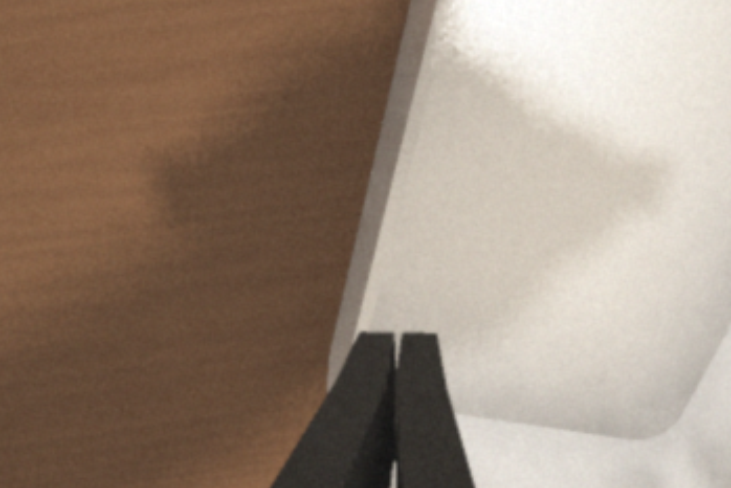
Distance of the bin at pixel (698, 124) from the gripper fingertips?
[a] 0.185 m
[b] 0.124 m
a
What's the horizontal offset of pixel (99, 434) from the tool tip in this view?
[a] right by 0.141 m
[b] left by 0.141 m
b
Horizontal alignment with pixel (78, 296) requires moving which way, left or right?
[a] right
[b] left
b
